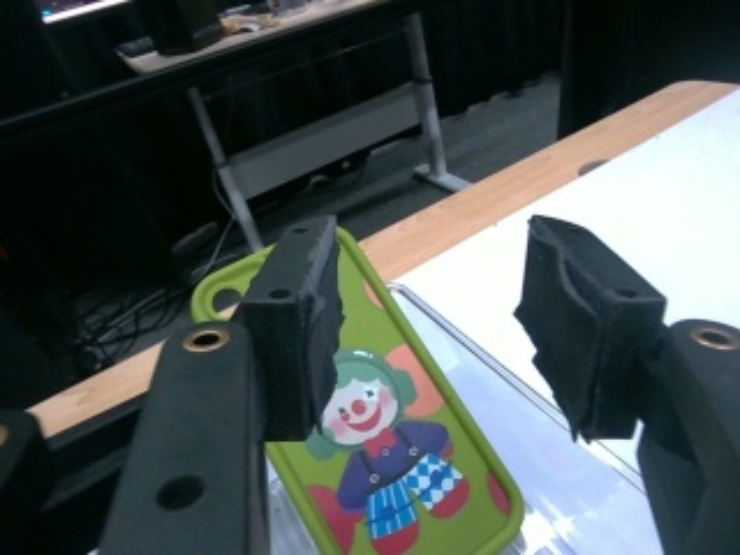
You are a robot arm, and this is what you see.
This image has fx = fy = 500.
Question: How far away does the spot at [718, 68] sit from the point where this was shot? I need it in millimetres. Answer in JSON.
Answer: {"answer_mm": 1036}

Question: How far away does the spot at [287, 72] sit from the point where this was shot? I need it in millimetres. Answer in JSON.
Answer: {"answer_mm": 1796}

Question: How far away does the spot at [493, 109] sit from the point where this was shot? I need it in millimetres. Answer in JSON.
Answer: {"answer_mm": 2385}

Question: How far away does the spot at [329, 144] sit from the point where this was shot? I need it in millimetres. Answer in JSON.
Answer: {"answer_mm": 1759}

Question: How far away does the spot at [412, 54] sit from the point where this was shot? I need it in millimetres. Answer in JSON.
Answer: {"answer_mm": 1637}

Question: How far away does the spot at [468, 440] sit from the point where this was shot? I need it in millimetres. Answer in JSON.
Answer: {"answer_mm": 199}

